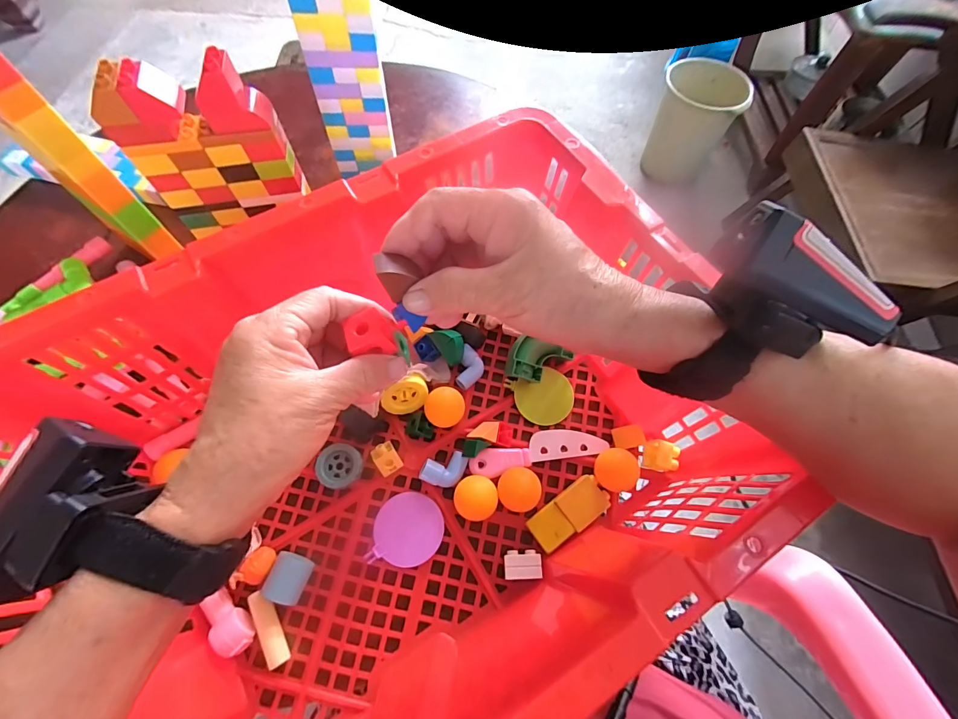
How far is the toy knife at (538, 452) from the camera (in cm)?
37.8
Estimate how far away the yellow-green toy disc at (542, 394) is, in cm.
41.1
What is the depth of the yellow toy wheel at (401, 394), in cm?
38.3
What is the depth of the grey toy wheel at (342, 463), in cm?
36.7
